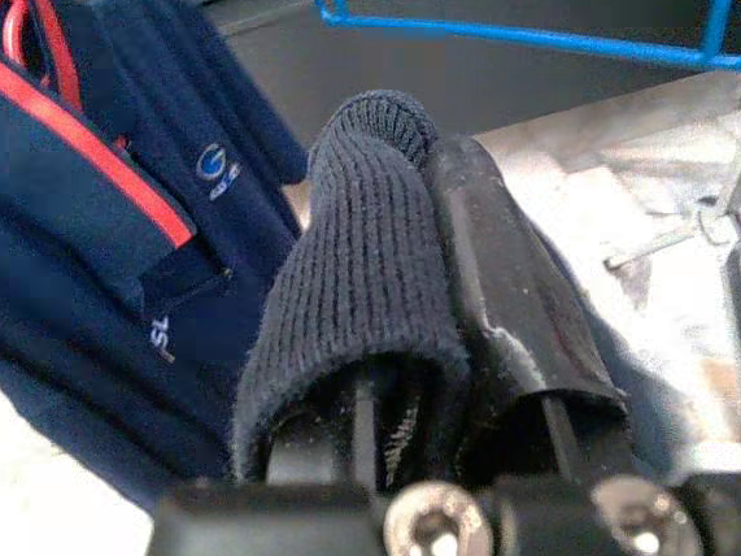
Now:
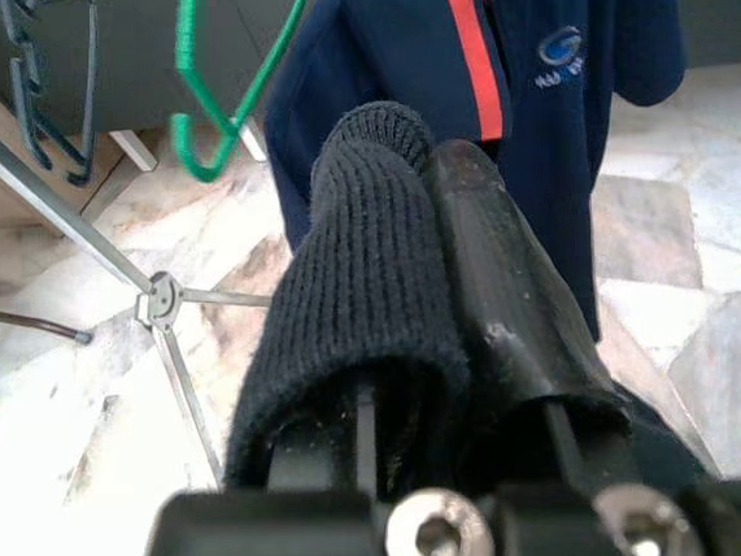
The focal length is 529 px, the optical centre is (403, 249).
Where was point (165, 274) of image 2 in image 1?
out of view
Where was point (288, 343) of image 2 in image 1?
on the gripper
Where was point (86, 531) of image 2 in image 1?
out of view
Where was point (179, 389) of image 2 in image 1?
out of view
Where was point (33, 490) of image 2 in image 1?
out of view
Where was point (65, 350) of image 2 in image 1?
out of view
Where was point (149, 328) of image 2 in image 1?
out of view
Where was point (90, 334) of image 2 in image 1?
out of view
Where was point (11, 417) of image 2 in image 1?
out of view
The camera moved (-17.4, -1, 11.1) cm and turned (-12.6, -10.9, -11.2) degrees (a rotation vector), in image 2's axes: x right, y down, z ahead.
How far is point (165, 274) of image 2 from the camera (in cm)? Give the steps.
Same point in image 1: out of view, so can't triangulate
Depth by eye: about 79.1 cm
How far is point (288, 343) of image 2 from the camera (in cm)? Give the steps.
Same point in image 1: it moves with the camera, so can't triangulate
Depth by eye: about 8.4 cm
